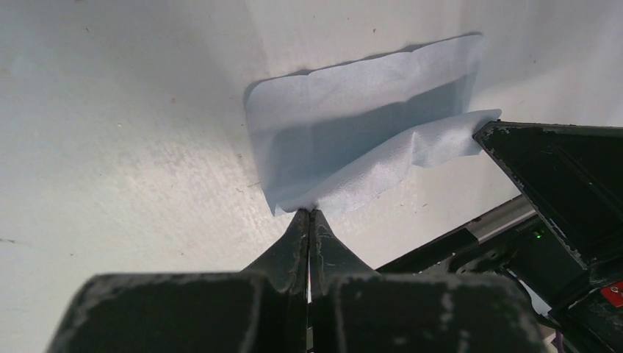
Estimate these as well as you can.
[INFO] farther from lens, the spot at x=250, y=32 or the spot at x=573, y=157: spot at x=573, y=157
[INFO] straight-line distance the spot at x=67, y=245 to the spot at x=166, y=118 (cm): 8.2
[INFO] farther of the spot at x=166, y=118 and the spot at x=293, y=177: spot at x=293, y=177
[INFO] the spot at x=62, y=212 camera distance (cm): 13.9
